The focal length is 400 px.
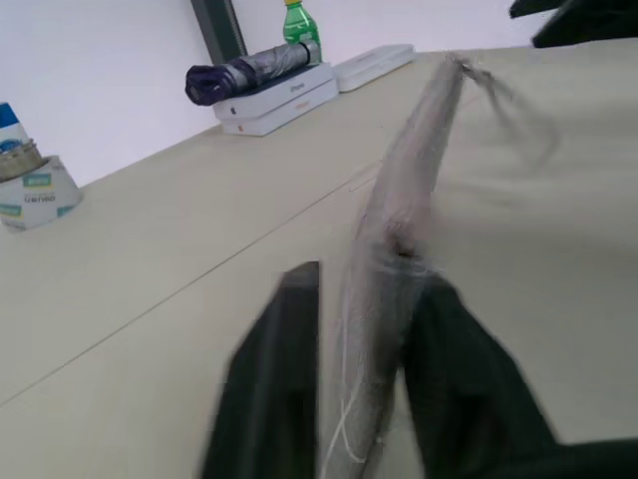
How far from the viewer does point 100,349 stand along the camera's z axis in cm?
24.2

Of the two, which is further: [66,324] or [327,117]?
[327,117]

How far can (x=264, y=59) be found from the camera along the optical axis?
1.868ft

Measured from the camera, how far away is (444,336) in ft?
0.223

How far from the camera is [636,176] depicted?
0.243m

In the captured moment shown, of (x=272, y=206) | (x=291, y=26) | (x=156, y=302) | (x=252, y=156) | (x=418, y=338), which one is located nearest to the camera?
(x=418, y=338)

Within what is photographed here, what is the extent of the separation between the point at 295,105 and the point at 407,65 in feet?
0.843

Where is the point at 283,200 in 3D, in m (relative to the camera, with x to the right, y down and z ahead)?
(-0.032, -0.038, 0.361)

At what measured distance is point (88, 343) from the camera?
250mm

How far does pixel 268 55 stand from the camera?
1.892 feet

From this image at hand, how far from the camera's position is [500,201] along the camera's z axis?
0.259 m

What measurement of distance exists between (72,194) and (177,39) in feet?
1.821

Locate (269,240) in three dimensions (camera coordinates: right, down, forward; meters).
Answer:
(-0.037, -0.001, 0.304)

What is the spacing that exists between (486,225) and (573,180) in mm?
76

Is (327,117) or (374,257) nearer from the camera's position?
(374,257)

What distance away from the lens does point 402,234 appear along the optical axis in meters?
0.077

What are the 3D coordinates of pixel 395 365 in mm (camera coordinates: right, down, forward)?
(15, 24, 76)

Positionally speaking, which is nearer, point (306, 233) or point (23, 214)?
point (306, 233)

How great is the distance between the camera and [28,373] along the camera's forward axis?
23.9 cm

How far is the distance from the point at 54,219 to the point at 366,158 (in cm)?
38.3

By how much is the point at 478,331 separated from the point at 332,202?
267mm

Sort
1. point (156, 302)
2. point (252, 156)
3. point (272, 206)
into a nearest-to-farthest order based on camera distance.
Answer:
1. point (156, 302)
2. point (272, 206)
3. point (252, 156)
